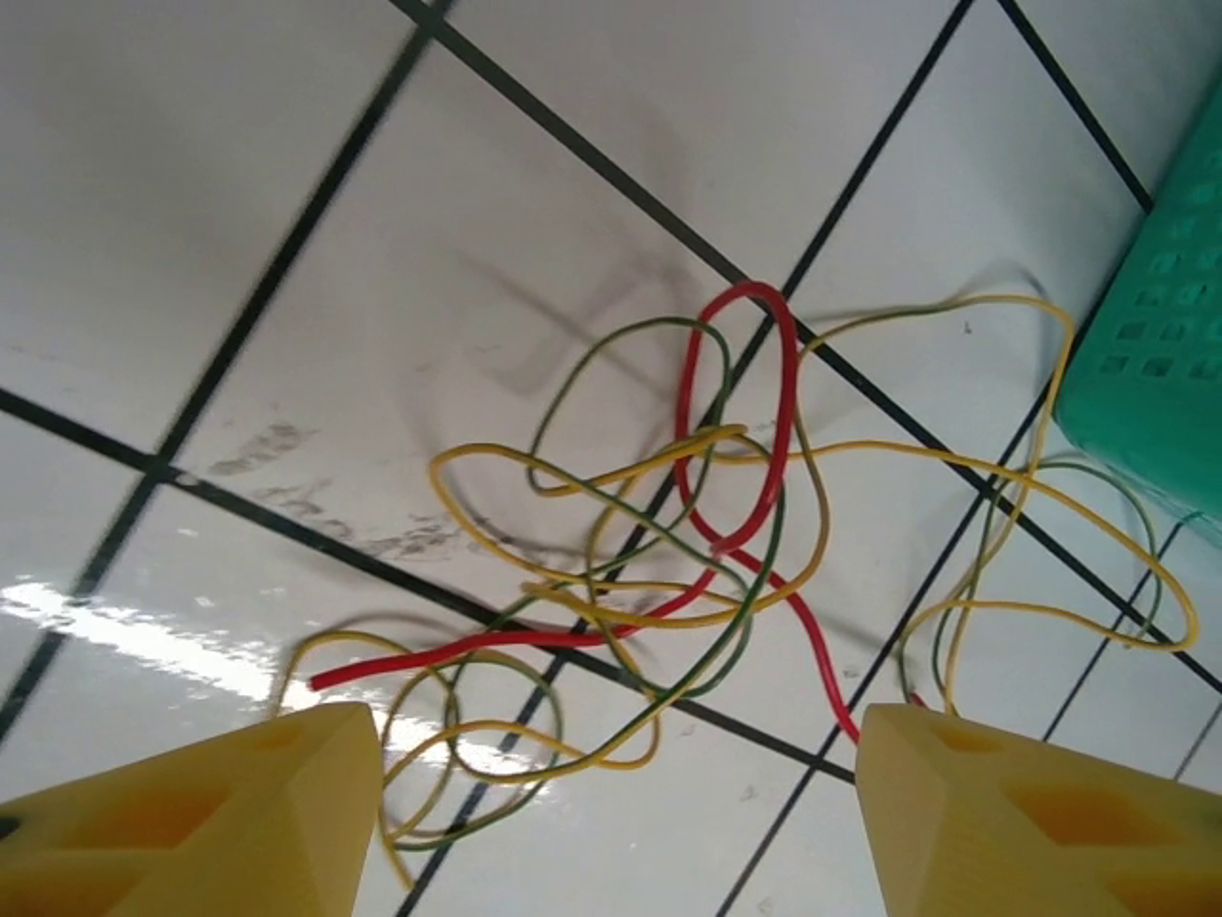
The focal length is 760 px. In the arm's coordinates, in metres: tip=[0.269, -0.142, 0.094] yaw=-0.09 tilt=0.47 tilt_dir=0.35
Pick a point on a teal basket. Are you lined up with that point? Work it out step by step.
Teal basket: pixel (1138, 405)
Going straight down, the gripper lands at: (454, 523)
Error right in the image: about 0.177 m
Error up in the image: about 0.020 m
Image right, in the arm's axes = (cos(yaw), sin(yaw)) = (cos(-0.09), sin(-0.09)) = (0.996, -0.090)
Image up, in the arm's axes = (-sin(yaw), cos(yaw)) = (0.090, 0.996)
Move = error right * image right + error up * image up = 0.177 * (0.996, -0.090) + 0.020 * (0.090, 0.996) = (0.178, 0.004) m
Goal = tip + move = (0.269, -0.142) + (0.178, 0.004) = (0.447, -0.138) m
Distance to move = sqrt(0.178^2 + 0.004^2) = 0.178 m
Lined up (within 0.02 m)? 0.178 >= 0.02, so no
